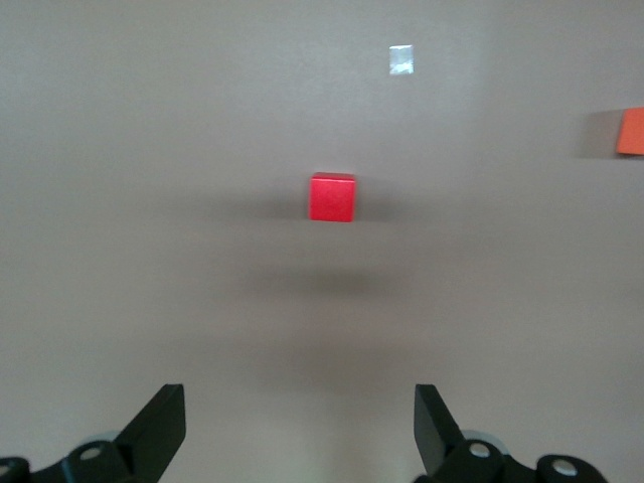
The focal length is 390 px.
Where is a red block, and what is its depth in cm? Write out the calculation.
Position in the image: (332, 196)
Endpoints: (331, 220), (333, 173)
Size in pixels = √((333 − 331)² + (220 − 173)²) = 47 px
Actual size ≈ 5.2 cm
Depth = focal length × actual size ÷ size in pixels = 390 × 5.2 ÷ 47 = 43.1 cm
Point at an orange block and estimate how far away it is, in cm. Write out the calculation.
Position in the image: (629, 125)
Endpoints: (630, 109), (630, 153)
Size in pixels = 153 − 109 = 44 px
Actual size ≈ 5.0 cm
Depth = focal length × actual size ÷ size in pixels = 390 × 5.0 ÷ 44 = 44.3 cm
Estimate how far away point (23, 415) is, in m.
0.59
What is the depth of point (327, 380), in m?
0.55
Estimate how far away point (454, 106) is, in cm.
44.4
